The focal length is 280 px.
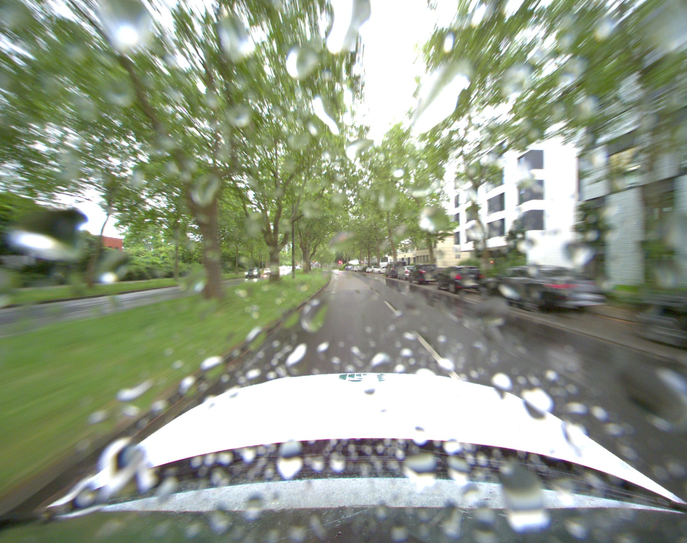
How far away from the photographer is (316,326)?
745cm

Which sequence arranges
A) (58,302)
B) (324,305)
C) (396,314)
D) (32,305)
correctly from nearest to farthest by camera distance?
1. (396,314)
2. (324,305)
3. (32,305)
4. (58,302)

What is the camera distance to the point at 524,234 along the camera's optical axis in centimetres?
2462

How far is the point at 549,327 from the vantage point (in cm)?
639

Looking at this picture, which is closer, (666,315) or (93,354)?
(93,354)

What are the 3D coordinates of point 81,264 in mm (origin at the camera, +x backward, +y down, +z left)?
(-30514, -747, 26749)

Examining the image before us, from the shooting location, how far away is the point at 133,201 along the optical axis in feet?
86.3

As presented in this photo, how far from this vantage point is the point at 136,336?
538cm

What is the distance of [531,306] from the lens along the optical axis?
28.0 feet

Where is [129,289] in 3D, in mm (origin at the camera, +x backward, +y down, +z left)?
(-21849, 1288, 15708)

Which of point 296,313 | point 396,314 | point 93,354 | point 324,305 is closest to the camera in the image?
point 93,354

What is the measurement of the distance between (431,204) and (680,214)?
17.6 metres

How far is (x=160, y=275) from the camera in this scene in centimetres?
3839

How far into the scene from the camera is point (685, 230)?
48.6ft

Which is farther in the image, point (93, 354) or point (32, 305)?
point (32, 305)

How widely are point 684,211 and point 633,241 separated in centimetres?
312

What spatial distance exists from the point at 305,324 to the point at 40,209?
25.5m

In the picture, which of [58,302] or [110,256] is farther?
[110,256]

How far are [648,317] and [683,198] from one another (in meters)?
17.3

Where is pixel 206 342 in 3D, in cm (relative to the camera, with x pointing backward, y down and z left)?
(-534, 128, 248)

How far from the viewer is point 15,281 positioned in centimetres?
2203

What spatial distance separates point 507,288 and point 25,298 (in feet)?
78.5

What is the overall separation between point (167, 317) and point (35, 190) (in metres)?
19.6
